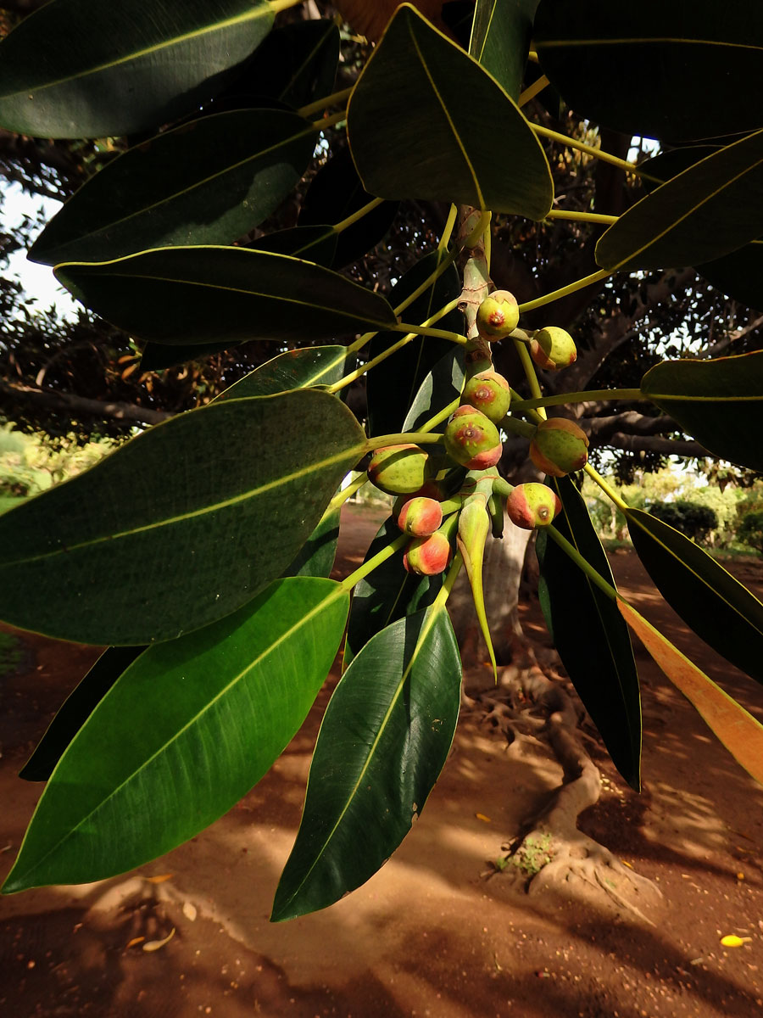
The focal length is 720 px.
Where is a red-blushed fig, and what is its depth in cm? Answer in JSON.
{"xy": [400, 468], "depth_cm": 26.7}
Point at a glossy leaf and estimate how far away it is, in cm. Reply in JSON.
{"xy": [224, 296], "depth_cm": 25.4}
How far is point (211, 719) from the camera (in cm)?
24.7
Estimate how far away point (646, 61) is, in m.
0.282
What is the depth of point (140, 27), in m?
0.304
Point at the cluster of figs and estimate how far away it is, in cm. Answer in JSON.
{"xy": [480, 455], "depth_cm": 24.8}
